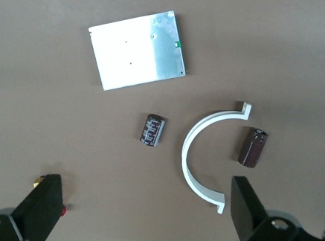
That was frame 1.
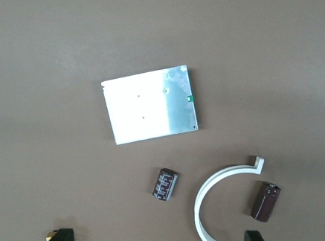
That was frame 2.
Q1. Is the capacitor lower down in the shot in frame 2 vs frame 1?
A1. yes

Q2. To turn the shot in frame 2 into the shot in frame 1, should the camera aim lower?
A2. yes

